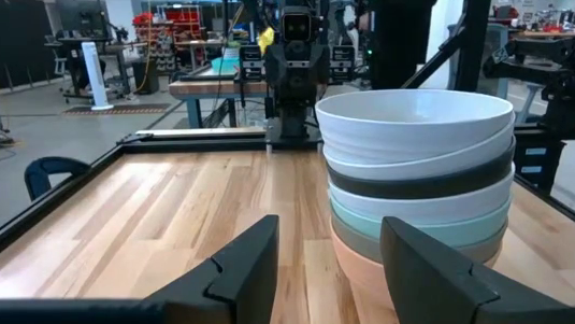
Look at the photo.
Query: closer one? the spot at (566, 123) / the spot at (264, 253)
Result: It's the spot at (264, 253).
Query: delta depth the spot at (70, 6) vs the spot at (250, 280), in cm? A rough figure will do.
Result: Approximately 460 centimeters.
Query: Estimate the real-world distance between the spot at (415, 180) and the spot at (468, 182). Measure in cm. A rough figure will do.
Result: Somewhere around 4 centimeters.
